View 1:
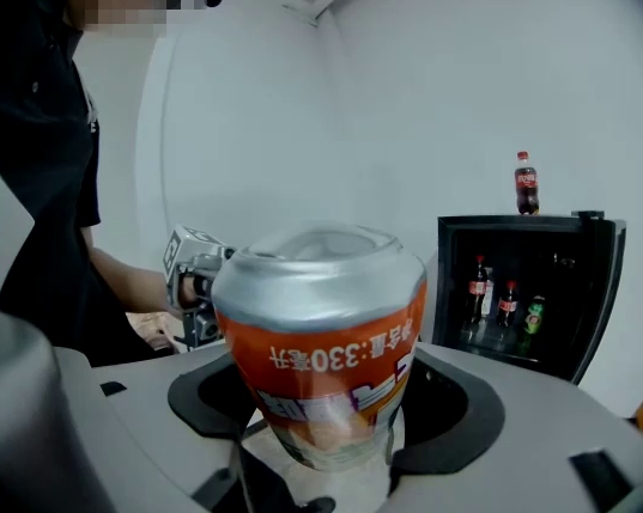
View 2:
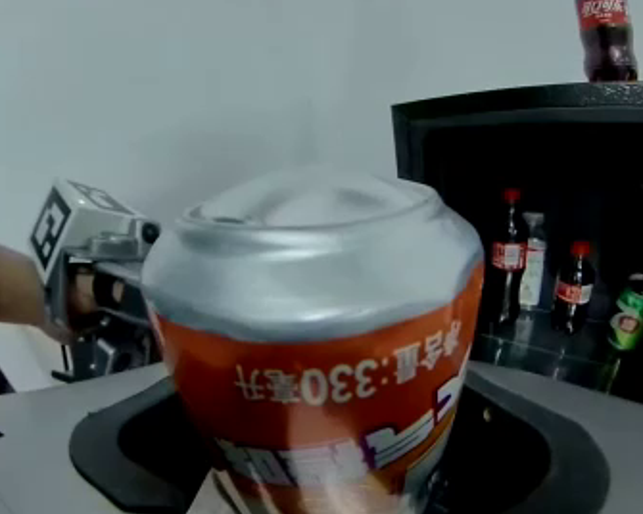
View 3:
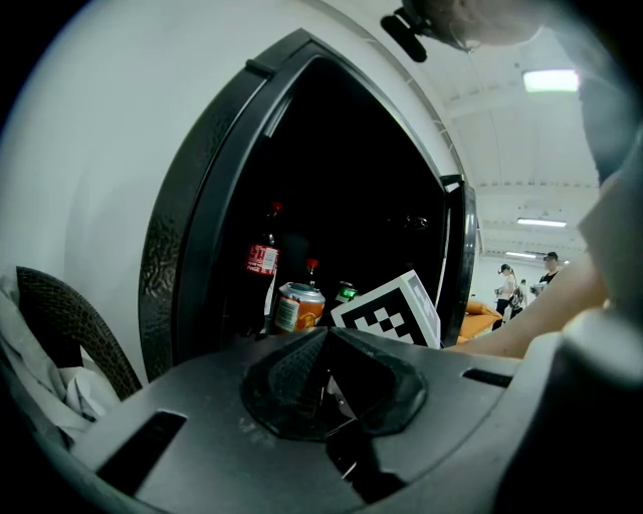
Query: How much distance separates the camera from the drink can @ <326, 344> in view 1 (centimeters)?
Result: 5.0 centimeters
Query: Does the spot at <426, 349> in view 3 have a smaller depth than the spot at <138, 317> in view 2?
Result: yes
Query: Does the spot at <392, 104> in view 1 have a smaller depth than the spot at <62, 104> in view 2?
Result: no
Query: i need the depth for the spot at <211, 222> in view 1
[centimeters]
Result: 64.2 centimeters
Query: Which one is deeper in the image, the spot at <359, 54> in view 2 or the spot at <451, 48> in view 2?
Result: the spot at <359, 54> in view 2
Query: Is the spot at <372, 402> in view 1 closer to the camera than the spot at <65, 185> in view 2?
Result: yes
